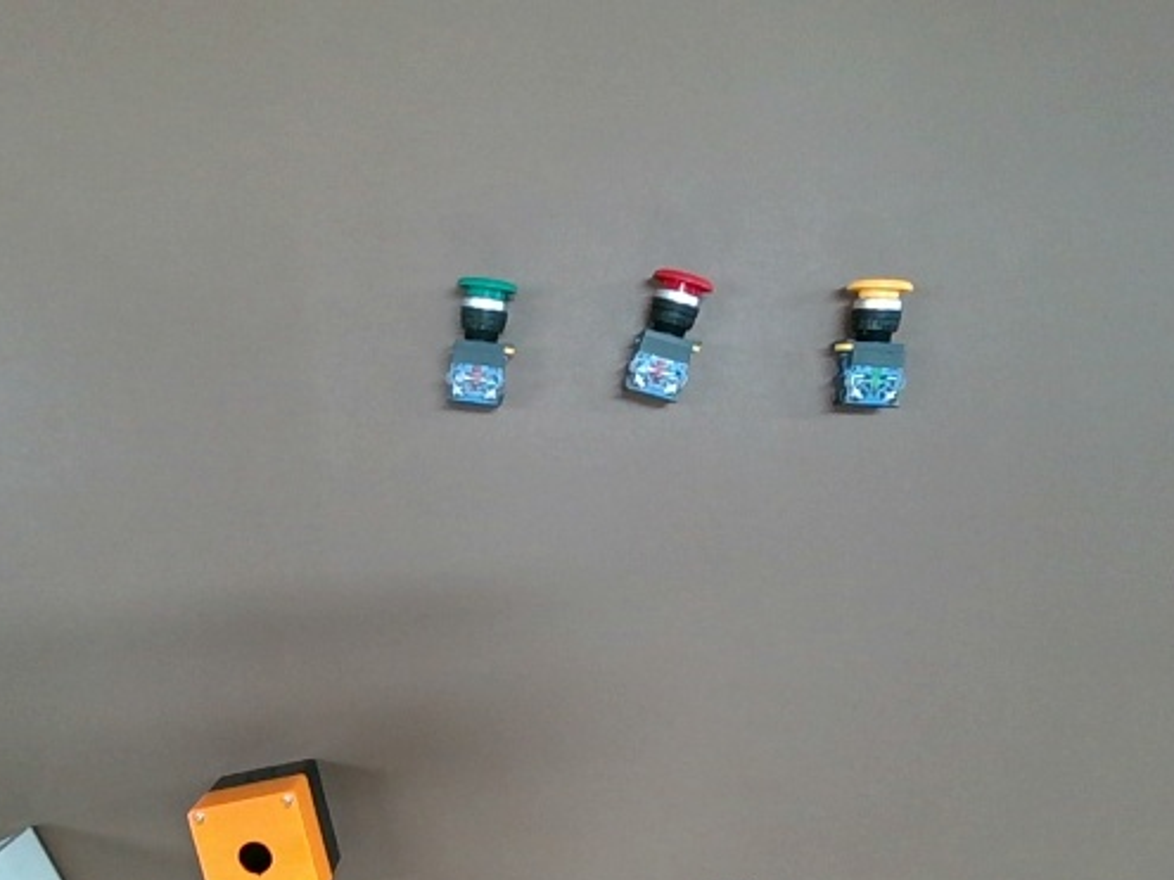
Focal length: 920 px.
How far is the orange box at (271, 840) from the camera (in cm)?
57.5
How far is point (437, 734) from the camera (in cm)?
63.2
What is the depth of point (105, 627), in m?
0.626
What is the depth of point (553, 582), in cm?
61.5
